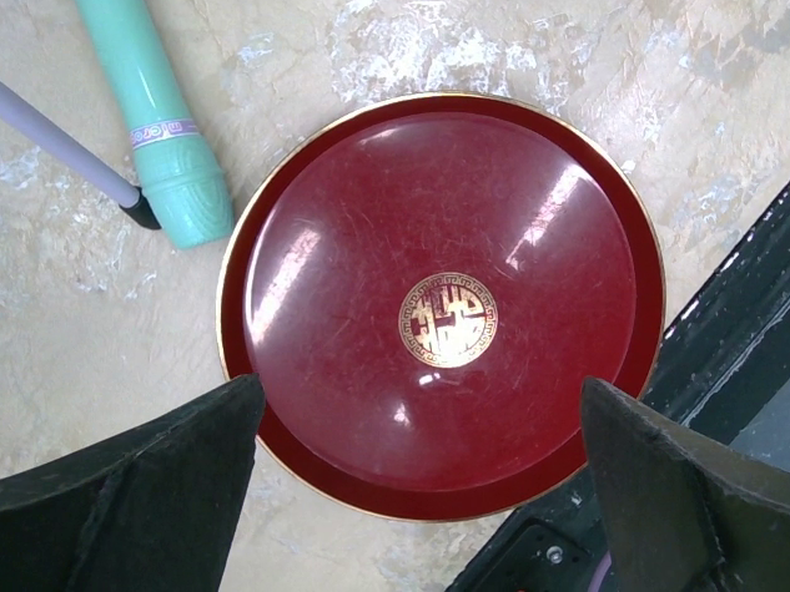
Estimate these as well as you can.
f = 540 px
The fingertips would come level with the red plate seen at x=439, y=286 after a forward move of 173 mm.
